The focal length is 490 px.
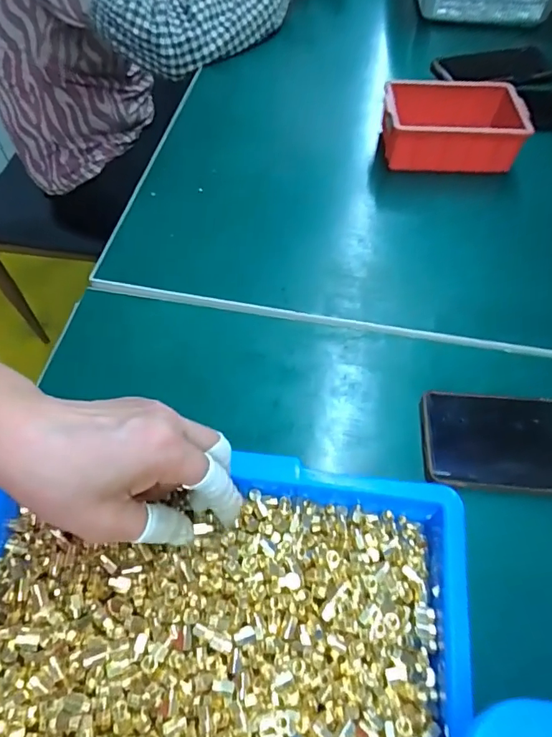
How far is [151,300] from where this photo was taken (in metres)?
0.43

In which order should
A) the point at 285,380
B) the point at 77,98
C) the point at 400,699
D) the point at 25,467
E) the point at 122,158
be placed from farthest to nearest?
the point at 122,158 > the point at 77,98 > the point at 285,380 > the point at 400,699 > the point at 25,467

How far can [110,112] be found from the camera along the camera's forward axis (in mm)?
913

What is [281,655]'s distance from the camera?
26.7 cm

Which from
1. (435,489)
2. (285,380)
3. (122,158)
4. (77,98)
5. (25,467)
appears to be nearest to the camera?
(25,467)

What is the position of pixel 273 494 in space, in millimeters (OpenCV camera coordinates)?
(-1, 83, 318)

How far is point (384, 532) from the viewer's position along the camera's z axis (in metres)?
0.31

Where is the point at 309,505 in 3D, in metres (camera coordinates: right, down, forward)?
(0.022, 0.089, 0.317)

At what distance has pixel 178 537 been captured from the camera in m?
0.27

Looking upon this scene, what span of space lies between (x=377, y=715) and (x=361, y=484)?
120 mm

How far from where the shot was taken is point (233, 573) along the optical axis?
285 millimetres

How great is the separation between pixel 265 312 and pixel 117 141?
0.72 meters

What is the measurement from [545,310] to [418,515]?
1.570 ft

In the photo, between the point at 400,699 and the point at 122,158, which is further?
the point at 122,158

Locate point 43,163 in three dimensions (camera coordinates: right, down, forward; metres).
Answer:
(-0.458, -0.403, 0.956)

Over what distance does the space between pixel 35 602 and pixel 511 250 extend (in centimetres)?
63.4

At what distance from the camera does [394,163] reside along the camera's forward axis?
1.779 ft

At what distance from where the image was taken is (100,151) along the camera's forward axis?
3.097 feet

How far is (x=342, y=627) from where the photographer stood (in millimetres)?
275

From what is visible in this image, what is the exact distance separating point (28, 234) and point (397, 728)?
1095 millimetres

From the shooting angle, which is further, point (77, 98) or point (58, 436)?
point (77, 98)

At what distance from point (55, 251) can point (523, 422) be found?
39.41 inches

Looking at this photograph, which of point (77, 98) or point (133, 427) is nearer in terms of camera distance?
point (133, 427)
